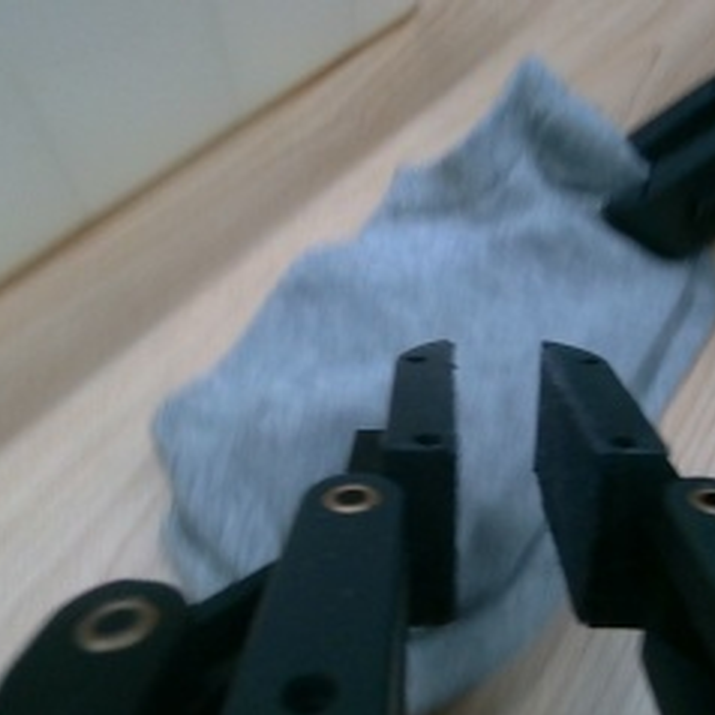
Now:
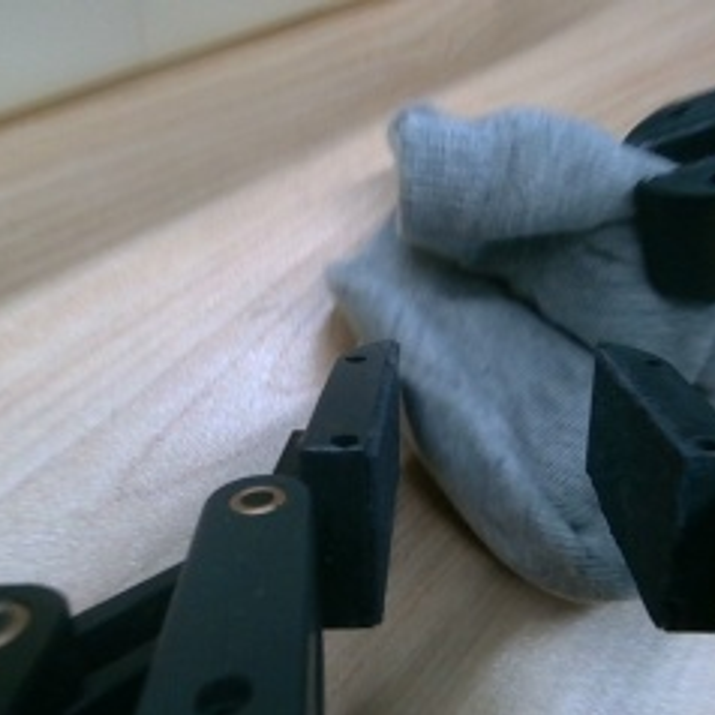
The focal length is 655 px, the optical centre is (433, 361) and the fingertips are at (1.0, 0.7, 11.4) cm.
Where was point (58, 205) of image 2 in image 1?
[34, 356]
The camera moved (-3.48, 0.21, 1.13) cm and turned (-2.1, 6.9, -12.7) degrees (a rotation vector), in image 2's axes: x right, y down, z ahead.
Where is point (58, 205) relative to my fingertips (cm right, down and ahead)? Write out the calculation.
Match in image 1: (34, 356)
Lens distortion: small
Without the rotation = (34, 356) rotated by (2.1, -6.9, 12.7) degrees = (-69, 226)
Disparity in x = -69 − 58 = -127 px
Pixels from centre = -69 − 433 = -502 px
Depth = (focal length × move right − pixels from centre × move ahead) / disparity = (655 × (-3.48) − (-502) × 1.13) / (-127) = (-2279.4 − (-567.26)) / (-127) = -1712.14 / (-127) = 13.5 cm
Right of the camera = (x − centre x) × depth / focal length = (58 − 433) × 13.5 / 655 = -7.7 cm
Down from the camera = (y − centre y) × depth / focal length = (205 − 361) × 13.5 / 655 = -3.2 cm
From the fingertips = (right, down, depth) − fingertips = (-7.7, -3.2, 13.5) − (1.0, 0.7, 11.4) = (-8.7, -3.9, 2.1) cm
Would closing now pinch that exact spot? no
